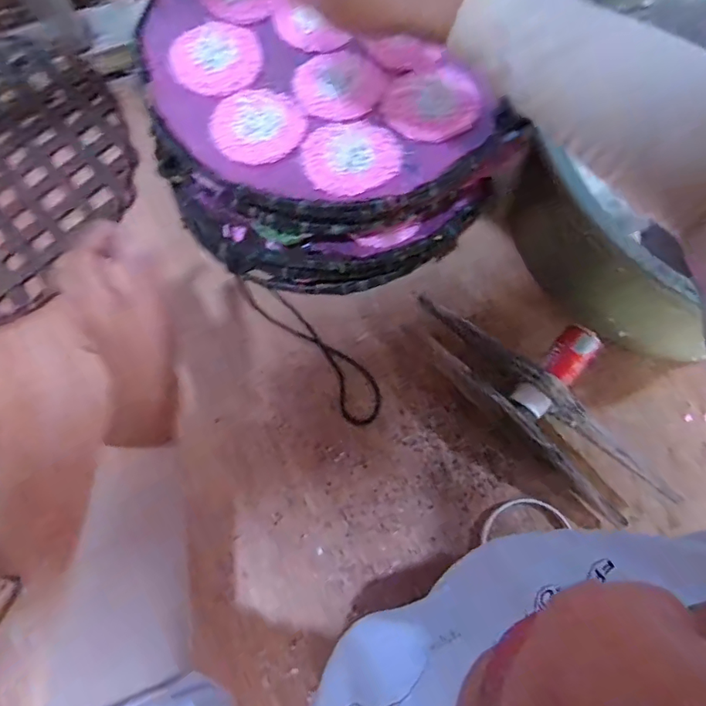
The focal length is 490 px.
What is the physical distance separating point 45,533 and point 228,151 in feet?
1.29

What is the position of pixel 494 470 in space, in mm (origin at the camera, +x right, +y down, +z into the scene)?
(138, 115, 473)

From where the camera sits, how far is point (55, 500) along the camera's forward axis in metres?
0.47

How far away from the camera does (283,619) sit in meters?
0.43

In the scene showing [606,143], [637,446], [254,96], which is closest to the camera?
[606,143]

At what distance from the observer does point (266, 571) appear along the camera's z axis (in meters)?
0.44

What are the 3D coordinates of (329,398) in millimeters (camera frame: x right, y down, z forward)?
(-23, 45, 484)

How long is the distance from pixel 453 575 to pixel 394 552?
106mm

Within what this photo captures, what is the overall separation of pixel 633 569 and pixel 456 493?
0.763ft

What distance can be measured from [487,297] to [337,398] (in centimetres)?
19.6

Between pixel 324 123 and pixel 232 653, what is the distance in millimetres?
462

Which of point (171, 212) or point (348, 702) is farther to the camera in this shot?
point (171, 212)

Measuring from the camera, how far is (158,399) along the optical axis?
0.32m

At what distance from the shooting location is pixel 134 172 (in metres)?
0.55

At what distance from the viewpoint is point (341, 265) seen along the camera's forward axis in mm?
463

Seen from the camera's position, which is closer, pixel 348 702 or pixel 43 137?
pixel 348 702

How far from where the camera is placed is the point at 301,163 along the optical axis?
401 mm

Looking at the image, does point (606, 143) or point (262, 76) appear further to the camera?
point (262, 76)

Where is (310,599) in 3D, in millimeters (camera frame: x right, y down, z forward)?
(-38, 220, 434)

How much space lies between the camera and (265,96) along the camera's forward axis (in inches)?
16.98

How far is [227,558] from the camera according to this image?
1.437 ft

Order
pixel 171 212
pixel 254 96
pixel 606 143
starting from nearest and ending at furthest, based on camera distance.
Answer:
pixel 606 143 → pixel 254 96 → pixel 171 212

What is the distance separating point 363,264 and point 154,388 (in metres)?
0.23
